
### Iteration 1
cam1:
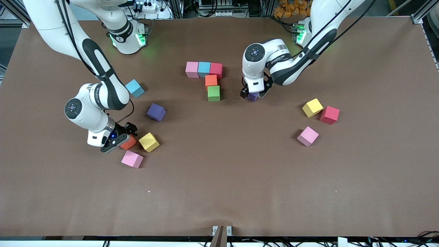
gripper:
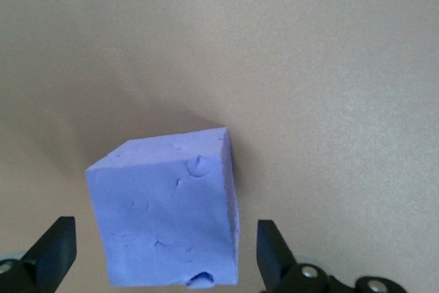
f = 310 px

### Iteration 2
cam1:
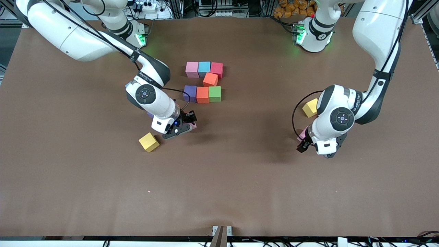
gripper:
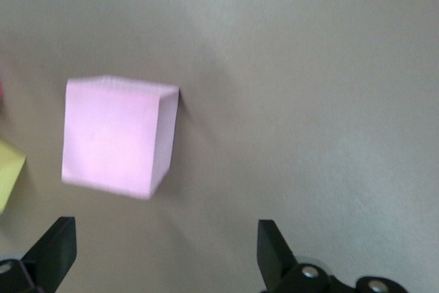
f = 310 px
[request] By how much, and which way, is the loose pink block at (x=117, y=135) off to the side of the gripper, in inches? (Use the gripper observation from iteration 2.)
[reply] Left: 1.2 inches
